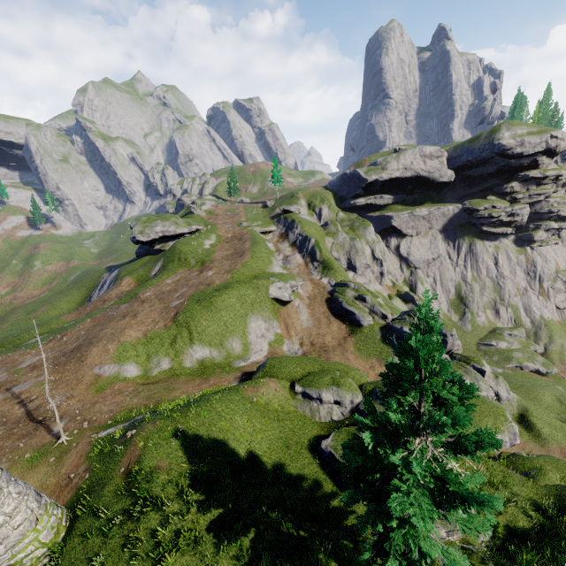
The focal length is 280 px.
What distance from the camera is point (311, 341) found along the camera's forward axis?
116 feet

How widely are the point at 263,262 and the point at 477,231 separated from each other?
51.1 metres

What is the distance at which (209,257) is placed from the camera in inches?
1779

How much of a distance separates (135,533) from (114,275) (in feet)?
171

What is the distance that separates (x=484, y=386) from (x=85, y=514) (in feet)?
113

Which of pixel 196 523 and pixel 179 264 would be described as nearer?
pixel 196 523

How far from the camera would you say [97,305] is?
4294cm

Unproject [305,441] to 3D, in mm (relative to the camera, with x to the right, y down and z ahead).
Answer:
(1519, 10693, 19062)

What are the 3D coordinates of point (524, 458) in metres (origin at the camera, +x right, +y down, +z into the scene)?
(15.81, 11.48, 18.50)

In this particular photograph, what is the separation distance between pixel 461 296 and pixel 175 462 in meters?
63.8

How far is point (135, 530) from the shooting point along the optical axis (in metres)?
13.3

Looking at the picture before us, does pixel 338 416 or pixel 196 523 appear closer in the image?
pixel 196 523

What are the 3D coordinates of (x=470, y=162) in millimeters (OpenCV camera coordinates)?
(40937, -26420, 61938)

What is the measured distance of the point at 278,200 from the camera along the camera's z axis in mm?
71438

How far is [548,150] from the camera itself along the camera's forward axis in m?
57.3

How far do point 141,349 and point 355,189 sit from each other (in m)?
55.1

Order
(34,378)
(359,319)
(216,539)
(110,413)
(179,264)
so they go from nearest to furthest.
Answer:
(216,539), (110,413), (34,378), (359,319), (179,264)

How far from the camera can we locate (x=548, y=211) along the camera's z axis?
2415 inches

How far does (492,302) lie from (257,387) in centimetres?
5988

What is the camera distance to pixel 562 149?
59688 mm

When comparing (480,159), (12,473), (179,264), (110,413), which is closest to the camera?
(12,473)

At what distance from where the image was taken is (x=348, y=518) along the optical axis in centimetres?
1439

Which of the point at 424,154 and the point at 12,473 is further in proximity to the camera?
the point at 424,154
